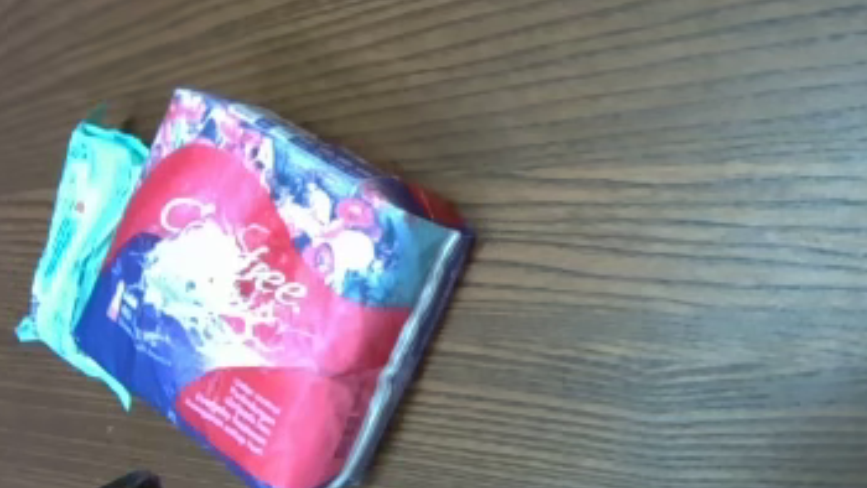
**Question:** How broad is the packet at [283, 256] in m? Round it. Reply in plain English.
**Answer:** Somewhere near 0.13m.

